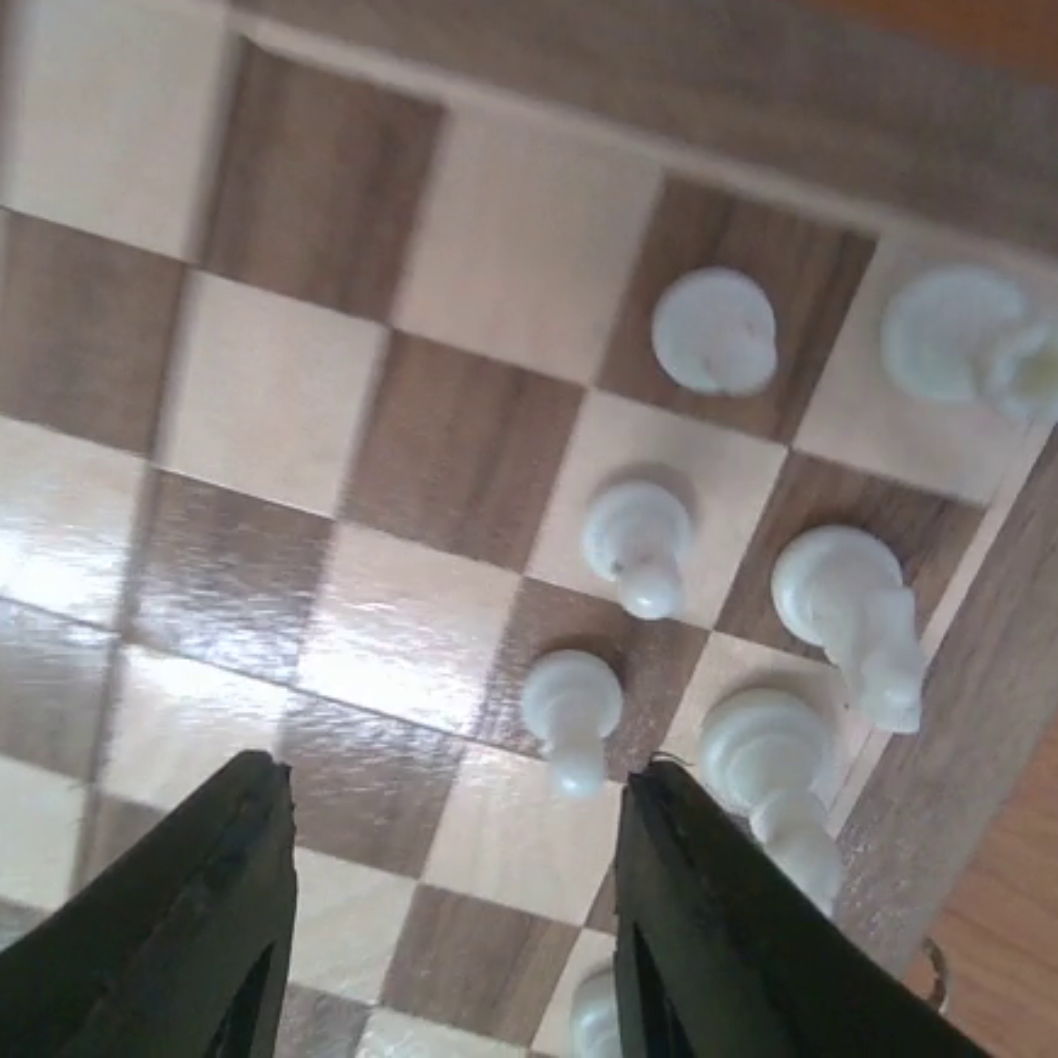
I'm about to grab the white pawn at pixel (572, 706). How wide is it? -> 1.5 centimetres wide.
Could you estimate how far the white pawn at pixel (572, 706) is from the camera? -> The camera is 14.4 centimetres from the white pawn at pixel (572, 706).
